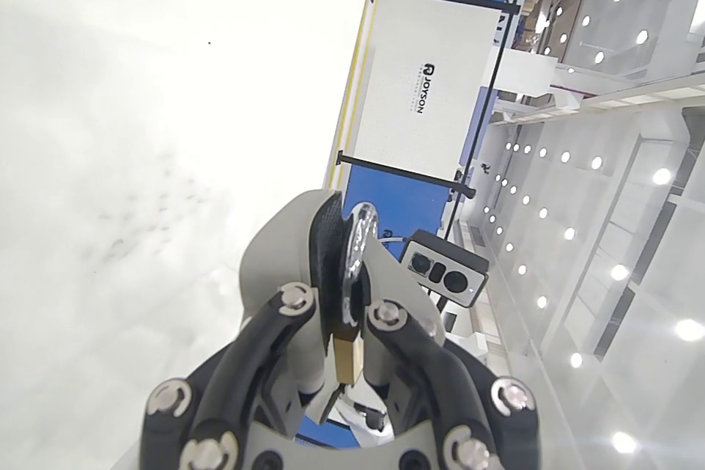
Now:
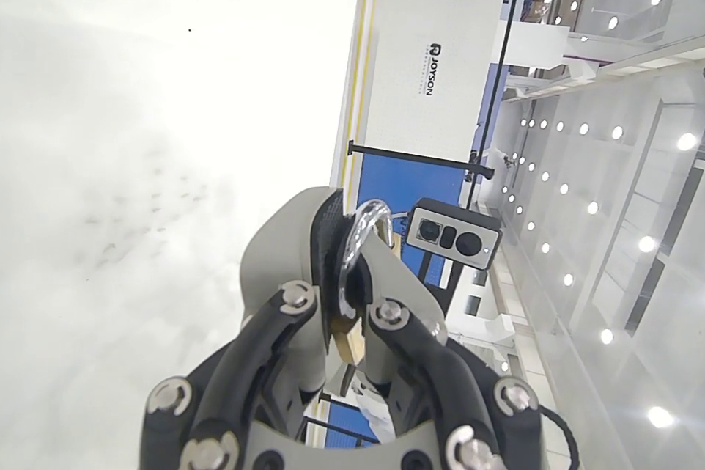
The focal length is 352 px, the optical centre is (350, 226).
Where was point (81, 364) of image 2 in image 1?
[78, 355]
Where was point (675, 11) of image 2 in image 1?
[659, 51]
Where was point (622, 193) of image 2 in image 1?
[598, 221]
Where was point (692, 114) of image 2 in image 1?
[668, 151]
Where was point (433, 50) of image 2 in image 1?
[426, 70]
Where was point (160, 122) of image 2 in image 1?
[175, 127]
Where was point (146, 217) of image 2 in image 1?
[153, 215]
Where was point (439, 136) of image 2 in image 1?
[426, 153]
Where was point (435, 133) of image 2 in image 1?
[423, 150]
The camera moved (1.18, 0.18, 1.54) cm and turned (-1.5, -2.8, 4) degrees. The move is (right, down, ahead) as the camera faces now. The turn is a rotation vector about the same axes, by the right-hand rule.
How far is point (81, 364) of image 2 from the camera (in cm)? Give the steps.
Same point in image 1: (78, 355)
Lens distortion: too large to triangulate
Depth by eye ≈ 21.7 cm
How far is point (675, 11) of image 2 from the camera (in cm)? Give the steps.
Same point in image 1: (659, 51)
Lens distortion: too large to triangulate
Depth by eye ≈ 367.2 cm
